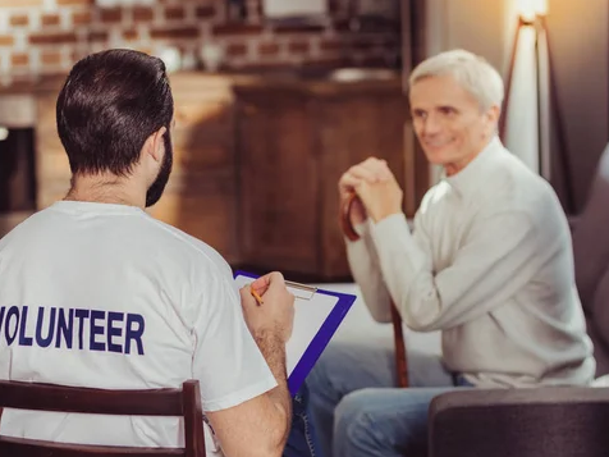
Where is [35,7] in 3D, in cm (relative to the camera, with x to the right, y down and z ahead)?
(-132, -108, 873)

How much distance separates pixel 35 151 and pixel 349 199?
478 centimetres

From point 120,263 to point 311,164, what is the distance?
5.60m

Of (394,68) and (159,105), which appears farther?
(394,68)

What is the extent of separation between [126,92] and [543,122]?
3.85m

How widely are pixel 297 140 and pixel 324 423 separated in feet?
13.2

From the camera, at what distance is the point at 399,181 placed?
7.91 meters

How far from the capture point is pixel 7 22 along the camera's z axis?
28.6 feet

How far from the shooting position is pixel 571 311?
3703 millimetres

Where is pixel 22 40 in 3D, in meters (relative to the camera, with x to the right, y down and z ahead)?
(-1.39, -0.92, 8.77)

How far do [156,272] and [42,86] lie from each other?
19.7 ft

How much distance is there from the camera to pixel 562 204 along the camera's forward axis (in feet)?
20.4

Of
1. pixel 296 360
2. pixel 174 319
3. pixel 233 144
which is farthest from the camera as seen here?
pixel 233 144

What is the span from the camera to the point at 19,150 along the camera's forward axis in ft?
28.0

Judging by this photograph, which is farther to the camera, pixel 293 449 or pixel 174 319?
pixel 293 449

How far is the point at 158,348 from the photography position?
2359 millimetres

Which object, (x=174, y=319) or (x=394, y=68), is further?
(x=394, y=68)

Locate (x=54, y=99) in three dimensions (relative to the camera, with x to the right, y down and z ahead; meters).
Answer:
(-1.17, -0.60, 8.32)

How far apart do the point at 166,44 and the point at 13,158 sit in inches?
37.6

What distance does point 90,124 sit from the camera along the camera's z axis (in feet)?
7.87

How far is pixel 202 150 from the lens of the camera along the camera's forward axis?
8.33 metres

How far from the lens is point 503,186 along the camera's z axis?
3653 mm

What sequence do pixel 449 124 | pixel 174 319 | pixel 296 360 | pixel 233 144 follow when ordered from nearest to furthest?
1. pixel 174 319
2. pixel 296 360
3. pixel 449 124
4. pixel 233 144
